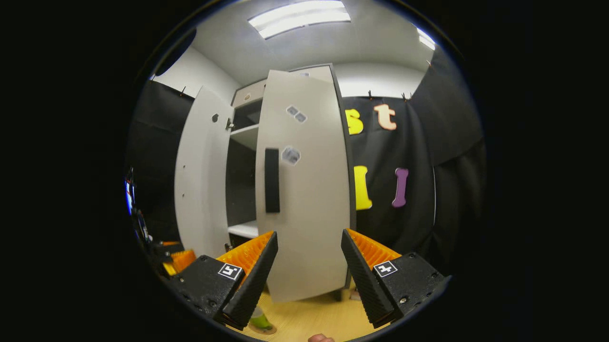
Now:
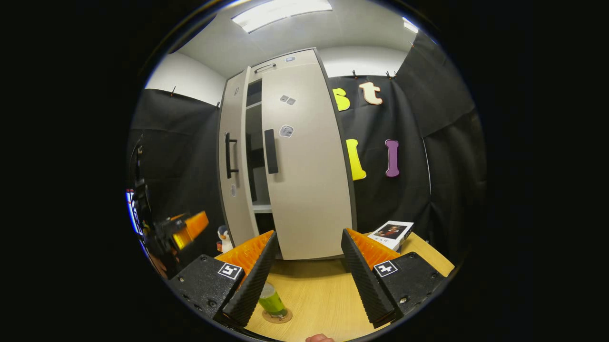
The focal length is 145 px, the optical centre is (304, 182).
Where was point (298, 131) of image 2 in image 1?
[300, 163]
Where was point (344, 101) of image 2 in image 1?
[357, 124]
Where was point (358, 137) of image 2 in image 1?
[368, 165]
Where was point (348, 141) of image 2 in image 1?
[357, 168]
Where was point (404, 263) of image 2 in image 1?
on the gripper
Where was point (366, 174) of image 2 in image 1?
[372, 204]
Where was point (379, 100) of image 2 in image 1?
[394, 125]
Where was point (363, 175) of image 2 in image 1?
[369, 204]
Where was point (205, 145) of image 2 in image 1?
hidden
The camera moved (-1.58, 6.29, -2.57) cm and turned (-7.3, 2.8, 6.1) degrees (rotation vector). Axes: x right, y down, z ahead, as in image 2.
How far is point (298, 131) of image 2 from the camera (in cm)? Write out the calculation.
In image 1: (300, 163)
Lens distortion: too large to triangulate
Depth ≈ 36.4 cm
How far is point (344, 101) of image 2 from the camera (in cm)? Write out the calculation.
In image 1: (357, 124)
Lens distortion: too large to triangulate
Depth ≈ 79.8 cm
